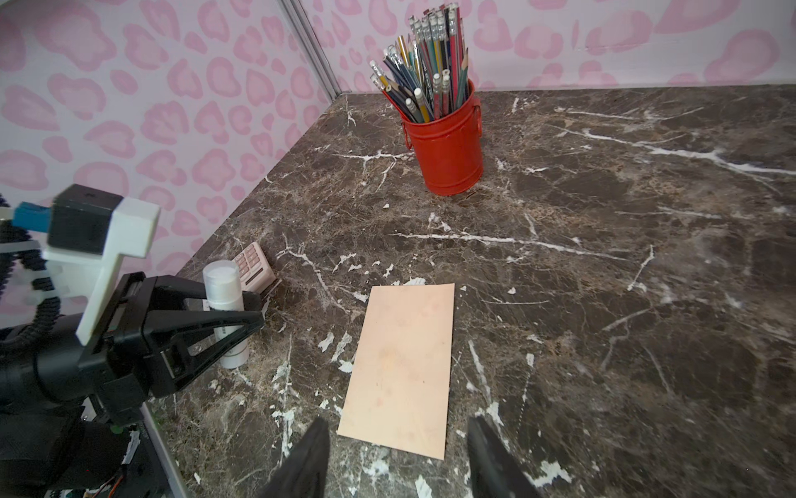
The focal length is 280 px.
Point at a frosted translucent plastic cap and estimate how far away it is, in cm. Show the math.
Location: (219, 274)
Edges: (219, 260), (224, 302)
Size in pixels = sqrt((224 - 219)^2 + (302 - 260)^2) = 42 px
Actual size ≈ 3.4 cm
Depth = focal length * actual size / size in pixels = 280 * 3.4 / 42 = 22.7 cm
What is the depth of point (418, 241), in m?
0.388
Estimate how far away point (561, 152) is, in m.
0.382
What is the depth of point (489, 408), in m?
0.254
